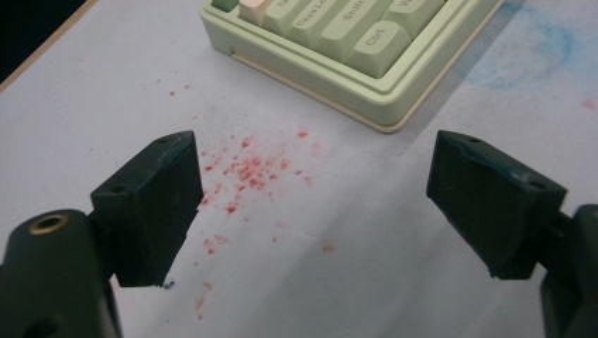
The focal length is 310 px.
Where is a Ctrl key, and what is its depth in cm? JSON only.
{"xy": [382, 44], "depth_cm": 12.0}
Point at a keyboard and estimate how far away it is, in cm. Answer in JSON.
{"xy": [364, 52], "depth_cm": 12.2}
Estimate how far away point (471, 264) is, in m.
0.102
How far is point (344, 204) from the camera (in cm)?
12.8
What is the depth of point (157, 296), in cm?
14.1
